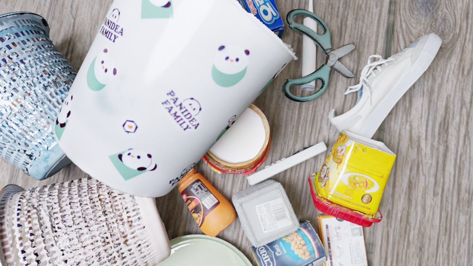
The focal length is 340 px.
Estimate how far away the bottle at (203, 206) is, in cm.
59.5
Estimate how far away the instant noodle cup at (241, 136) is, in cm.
58.3
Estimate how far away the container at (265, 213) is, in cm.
56.4
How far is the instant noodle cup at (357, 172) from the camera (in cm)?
56.1
